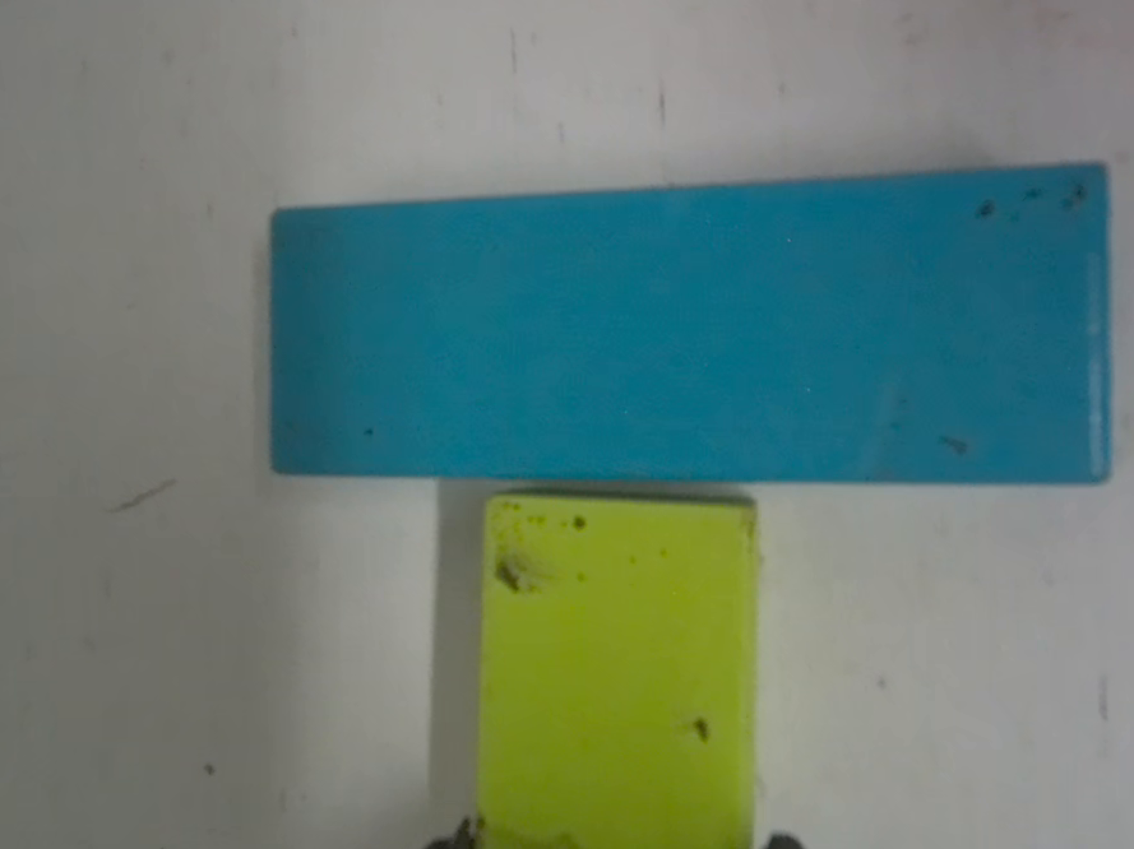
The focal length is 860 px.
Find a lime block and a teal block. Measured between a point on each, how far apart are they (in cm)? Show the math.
Lime block: at (618, 700), depth ≈ 8.6 cm
Teal block: at (684, 323), depth ≈ 9.0 cm
Difference in the image plane ≈ 3.6 cm
Depth difference = 9.0 − 8.6 = 0.4 cm
Straight-line distance = √(difference in the image plane² + depth difference²) = √(3.6² + 0.4²) = 3.6 cm
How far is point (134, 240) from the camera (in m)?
0.120
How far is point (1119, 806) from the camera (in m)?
0.094
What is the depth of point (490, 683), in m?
0.089
